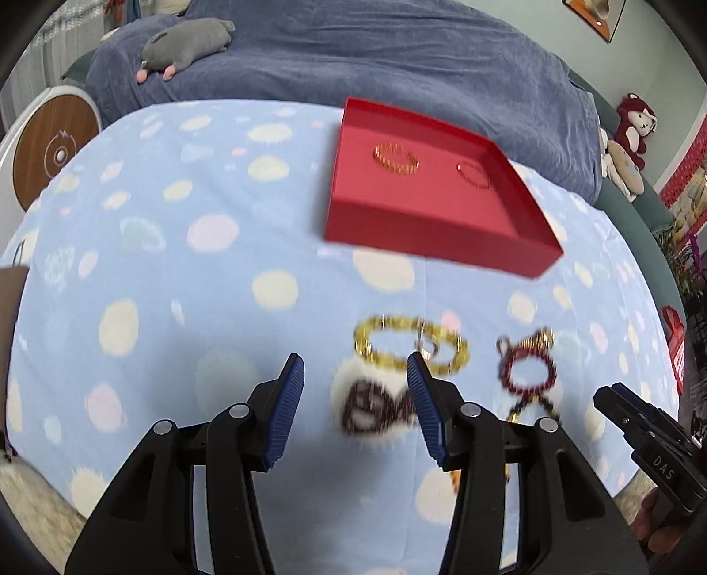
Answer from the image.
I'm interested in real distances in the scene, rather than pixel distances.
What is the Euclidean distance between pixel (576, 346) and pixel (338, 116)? About 46.3 cm
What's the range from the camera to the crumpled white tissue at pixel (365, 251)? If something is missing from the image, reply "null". null
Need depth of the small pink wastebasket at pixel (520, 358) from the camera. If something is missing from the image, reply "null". null
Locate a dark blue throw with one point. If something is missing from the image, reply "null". (397, 58)
